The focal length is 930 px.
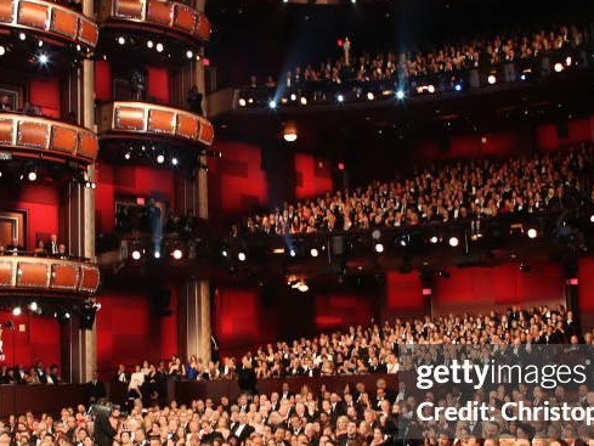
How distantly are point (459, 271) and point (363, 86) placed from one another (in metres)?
7.91

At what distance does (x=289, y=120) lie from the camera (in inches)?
1213

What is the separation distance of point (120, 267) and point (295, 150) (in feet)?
31.7

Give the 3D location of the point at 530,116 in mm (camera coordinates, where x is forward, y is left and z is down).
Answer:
(31822, -7906, -3616)

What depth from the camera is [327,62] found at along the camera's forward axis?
33425mm

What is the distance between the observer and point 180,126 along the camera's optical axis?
28011 mm

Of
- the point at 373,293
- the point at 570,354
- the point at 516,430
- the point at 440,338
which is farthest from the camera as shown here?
the point at 373,293

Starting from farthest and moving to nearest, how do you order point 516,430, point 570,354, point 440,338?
point 440,338 → point 570,354 → point 516,430

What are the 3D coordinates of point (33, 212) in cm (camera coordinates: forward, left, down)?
(2749, 785, -32)

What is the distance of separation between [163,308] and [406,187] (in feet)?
29.2

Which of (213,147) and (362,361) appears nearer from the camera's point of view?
(362,361)

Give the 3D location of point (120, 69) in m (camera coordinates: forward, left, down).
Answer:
(30.26, 5.74, -4.97)

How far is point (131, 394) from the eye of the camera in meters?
24.5

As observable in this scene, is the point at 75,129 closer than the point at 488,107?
Yes

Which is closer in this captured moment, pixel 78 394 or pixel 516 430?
pixel 516 430

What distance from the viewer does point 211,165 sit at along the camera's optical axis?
104ft

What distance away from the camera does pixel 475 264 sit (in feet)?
88.6

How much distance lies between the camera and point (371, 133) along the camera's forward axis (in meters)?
33.4

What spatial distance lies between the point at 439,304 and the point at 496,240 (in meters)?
8.21

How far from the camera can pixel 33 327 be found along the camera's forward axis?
88.4ft

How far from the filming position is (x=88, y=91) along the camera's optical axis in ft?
90.9

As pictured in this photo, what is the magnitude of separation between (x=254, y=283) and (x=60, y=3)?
11.8 metres

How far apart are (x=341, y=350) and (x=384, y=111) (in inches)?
353
